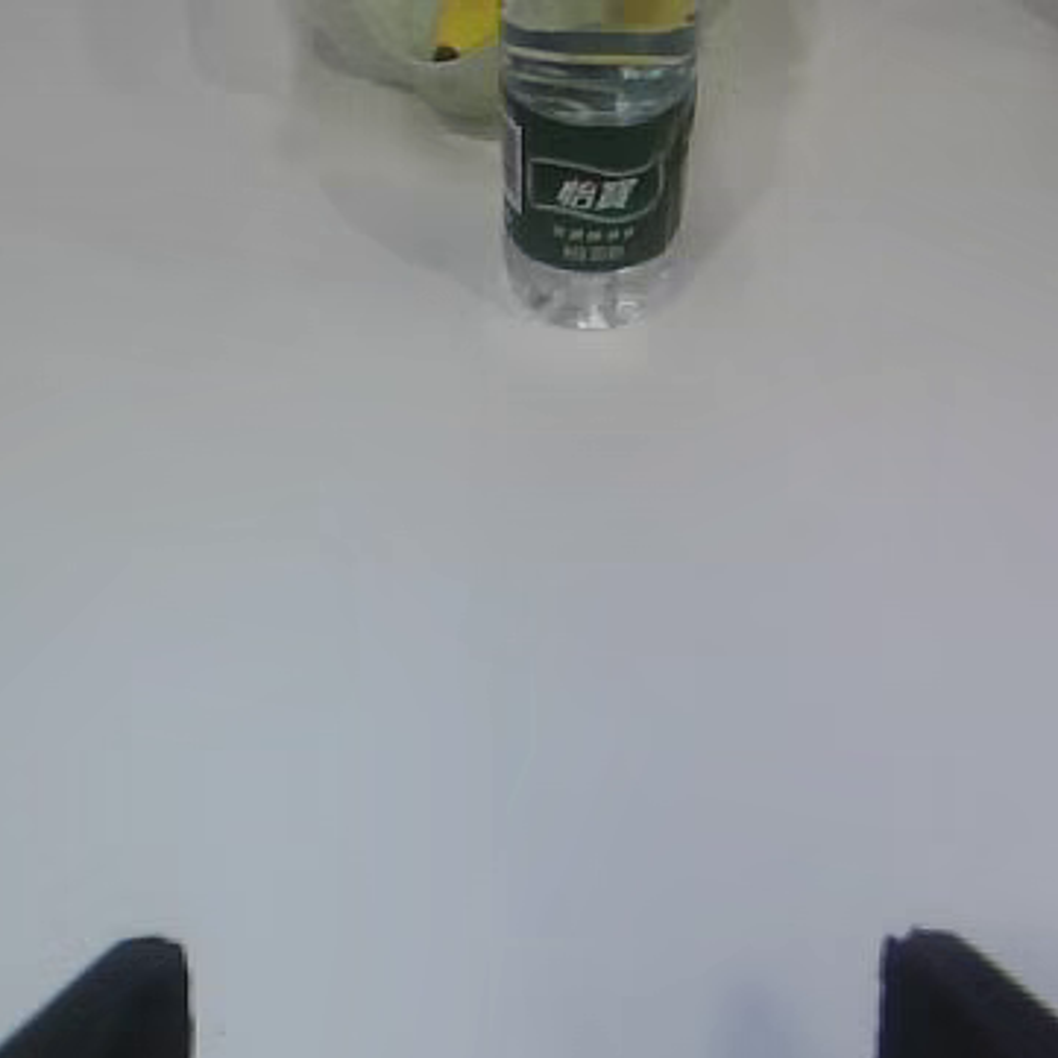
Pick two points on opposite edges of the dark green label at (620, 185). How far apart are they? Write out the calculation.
Real span ≈ 5.5 cm
Edge pixels: (507, 184), (683, 186)
Span in the image = √((683 − 507)² + (186 − 184)²) = 176 px
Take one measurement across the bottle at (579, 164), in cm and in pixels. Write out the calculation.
Real span ≈ 5.5 cm
Edge pixels: (505, 164), (684, 164)
Span in the image = 684 − 505 = 179 px
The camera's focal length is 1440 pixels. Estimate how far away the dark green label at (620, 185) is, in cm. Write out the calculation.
Depth = focal length × real span ÷ span in the image = 1440 × 5.5 ÷ 176 = 45.0 cm
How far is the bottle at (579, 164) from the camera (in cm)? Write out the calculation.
Depth = focal length × real span ÷ span in the image = 1440 × 5.5 ÷ 179 = 44.2 cm
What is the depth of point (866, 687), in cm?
40.4
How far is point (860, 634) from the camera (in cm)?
41.5
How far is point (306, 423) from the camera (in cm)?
46.4
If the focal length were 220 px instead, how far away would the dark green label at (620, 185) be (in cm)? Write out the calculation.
Depth = focal length × real span ÷ span in the image = 220 × 5.5 ÷ 176 = 6.9 cm
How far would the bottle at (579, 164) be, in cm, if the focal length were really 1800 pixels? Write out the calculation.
Depth = focal length × real span ÷ span in the image = 1800 × 5.5 ÷ 179 = 55.3 cm
